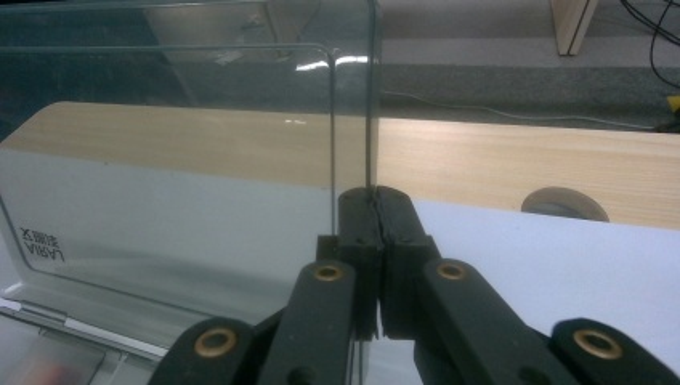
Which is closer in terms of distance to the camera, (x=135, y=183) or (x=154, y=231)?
(x=154, y=231)

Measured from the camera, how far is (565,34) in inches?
51.93

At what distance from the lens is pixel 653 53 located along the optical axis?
1.26 m

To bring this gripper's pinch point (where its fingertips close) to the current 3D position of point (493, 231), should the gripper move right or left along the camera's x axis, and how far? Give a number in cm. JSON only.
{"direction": "right", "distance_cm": 7.9}

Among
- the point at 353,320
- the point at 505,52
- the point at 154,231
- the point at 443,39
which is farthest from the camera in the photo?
the point at 443,39

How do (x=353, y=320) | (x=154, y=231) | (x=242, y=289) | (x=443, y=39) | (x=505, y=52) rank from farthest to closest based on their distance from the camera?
(x=443, y=39) → (x=505, y=52) → (x=154, y=231) → (x=242, y=289) → (x=353, y=320)

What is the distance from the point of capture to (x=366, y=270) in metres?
0.08

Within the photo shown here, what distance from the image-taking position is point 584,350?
0.05 metres

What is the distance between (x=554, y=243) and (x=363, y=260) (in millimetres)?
158

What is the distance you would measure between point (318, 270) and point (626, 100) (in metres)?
1.47

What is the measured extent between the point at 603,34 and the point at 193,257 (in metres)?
1.77

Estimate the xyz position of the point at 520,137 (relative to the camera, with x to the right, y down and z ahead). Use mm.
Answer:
(138, -42, 265)

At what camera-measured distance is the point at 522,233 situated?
0.20m

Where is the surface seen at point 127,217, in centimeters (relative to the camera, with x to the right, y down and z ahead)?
(-15.5, 1.8, 25.3)

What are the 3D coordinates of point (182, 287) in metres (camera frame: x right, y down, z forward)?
(-0.095, 0.058, 0.210)

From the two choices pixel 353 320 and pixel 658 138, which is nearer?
pixel 353 320

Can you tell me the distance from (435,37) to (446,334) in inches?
67.91

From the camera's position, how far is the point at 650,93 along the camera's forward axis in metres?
1.14

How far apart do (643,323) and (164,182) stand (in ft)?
1.00

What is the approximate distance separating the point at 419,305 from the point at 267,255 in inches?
6.06

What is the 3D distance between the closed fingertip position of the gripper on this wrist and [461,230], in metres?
0.11

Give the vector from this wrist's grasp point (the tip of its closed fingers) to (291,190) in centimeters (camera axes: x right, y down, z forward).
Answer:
(-4.2, -0.8, 13.0)

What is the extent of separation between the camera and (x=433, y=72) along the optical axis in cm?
140.2

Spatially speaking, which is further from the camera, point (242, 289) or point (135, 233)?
point (135, 233)

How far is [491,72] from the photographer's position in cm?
134.7

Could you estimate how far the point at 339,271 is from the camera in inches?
2.79

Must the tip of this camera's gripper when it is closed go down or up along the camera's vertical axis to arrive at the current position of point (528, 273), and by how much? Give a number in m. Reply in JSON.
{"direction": "down", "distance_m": 0.036}
